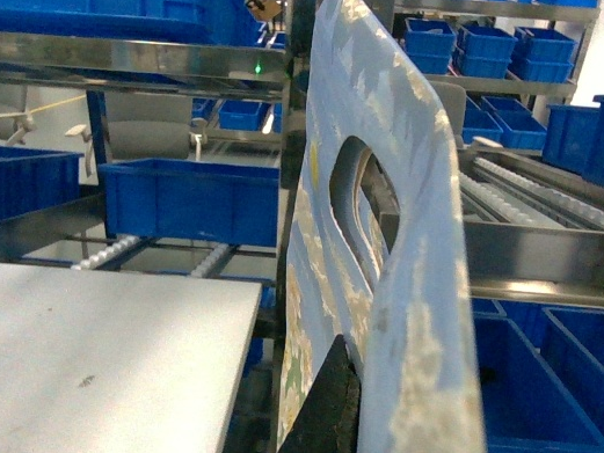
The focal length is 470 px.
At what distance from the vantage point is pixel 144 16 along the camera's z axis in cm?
57.7

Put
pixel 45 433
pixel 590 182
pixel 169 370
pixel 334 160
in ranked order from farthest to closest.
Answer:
pixel 590 182, pixel 169 370, pixel 45 433, pixel 334 160

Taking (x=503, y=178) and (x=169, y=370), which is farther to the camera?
(x=503, y=178)

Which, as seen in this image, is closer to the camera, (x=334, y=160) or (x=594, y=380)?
(x=334, y=160)

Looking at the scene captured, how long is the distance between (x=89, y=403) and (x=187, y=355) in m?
0.121

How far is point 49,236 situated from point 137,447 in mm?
960

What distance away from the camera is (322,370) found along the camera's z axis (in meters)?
0.086

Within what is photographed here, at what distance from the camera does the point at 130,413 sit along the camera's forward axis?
0.470 meters

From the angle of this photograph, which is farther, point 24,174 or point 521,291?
point 24,174

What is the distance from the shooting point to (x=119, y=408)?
47.5 cm

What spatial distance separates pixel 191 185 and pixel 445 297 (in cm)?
110.4

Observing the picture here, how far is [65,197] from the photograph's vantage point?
1427 millimetres

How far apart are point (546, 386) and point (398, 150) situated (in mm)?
1046

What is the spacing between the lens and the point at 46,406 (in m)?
0.477

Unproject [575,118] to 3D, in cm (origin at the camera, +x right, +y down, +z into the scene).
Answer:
(65.3, -25.7, 110.2)

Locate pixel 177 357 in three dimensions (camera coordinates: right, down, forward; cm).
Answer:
(-14.9, 15.9, 56.3)

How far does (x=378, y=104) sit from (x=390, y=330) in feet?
0.124

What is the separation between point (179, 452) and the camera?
0.426m

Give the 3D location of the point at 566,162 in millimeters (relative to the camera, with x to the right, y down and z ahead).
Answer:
(652, -157, 1136)

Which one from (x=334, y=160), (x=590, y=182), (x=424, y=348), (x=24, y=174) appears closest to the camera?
(x=424, y=348)

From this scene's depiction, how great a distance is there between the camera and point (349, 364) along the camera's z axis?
0.086 m

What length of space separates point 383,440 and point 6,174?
1.345 metres

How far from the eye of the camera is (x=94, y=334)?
602mm
